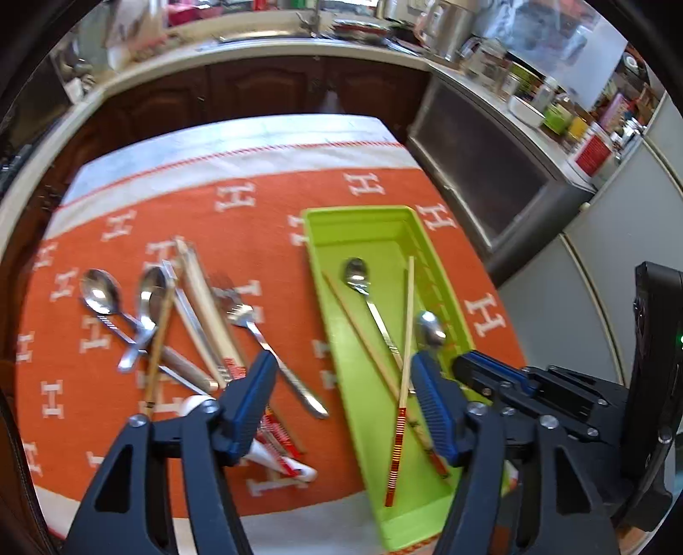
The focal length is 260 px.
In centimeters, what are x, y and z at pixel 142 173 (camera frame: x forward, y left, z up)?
(30.2, 31.6, 18.7)

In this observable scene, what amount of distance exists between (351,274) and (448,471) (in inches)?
8.33

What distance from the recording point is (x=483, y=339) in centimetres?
25.5

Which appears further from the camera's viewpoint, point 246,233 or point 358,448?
point 246,233

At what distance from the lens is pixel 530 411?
0.092 meters

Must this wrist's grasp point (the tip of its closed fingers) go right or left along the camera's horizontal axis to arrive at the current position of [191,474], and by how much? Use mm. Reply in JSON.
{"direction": "left", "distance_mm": 37}

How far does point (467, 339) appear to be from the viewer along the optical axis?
20.2 centimetres

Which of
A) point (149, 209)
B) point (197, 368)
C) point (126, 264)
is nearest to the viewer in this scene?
point (197, 368)

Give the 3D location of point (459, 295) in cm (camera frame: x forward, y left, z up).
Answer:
(27.9, -13.7, -0.6)

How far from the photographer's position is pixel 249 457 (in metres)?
0.165

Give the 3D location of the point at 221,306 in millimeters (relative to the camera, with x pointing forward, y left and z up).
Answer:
(228, 110, -16)

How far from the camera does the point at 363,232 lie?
277mm

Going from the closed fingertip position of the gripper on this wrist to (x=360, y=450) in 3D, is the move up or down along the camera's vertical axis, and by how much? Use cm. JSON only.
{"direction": "down", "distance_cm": 7.6}

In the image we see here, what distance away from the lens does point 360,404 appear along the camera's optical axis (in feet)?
0.679

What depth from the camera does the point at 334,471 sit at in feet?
0.582

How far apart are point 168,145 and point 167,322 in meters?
0.351

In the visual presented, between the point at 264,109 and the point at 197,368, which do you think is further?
the point at 264,109

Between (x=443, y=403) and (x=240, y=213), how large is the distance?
28.6cm

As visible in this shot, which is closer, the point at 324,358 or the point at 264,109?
the point at 324,358

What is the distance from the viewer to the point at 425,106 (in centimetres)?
73.7

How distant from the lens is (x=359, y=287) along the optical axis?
0.254 m

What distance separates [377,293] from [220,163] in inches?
11.55

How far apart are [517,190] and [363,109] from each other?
594mm

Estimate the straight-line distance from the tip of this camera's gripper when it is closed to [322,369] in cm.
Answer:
9.6

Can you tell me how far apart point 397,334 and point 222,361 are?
161 mm

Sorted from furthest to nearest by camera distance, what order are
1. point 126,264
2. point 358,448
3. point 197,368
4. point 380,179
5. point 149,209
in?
point 380,179
point 149,209
point 126,264
point 197,368
point 358,448

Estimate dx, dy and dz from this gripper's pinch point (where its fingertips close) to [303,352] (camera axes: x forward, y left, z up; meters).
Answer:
(0.093, 0.031, -0.020)
